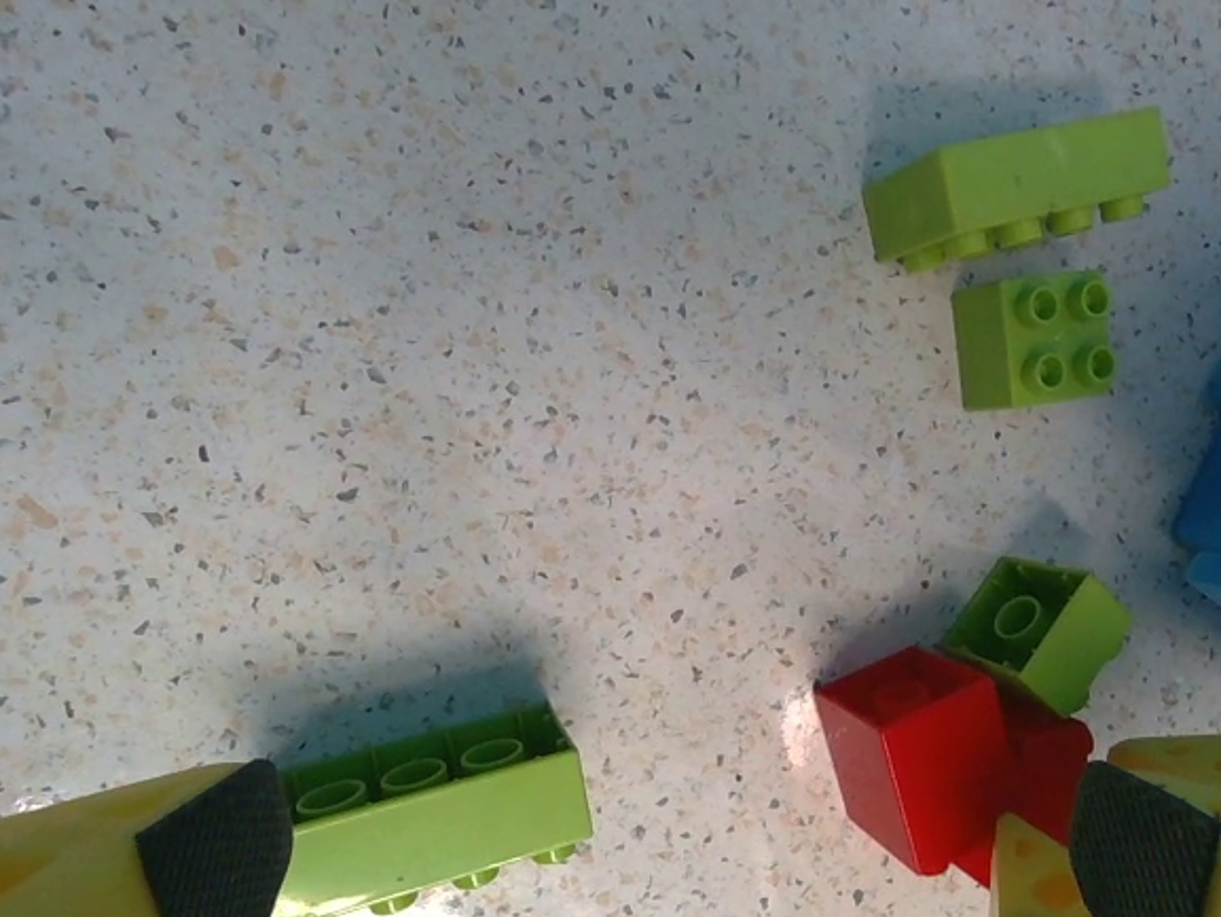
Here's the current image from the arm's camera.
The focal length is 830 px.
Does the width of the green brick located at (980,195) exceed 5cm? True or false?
false
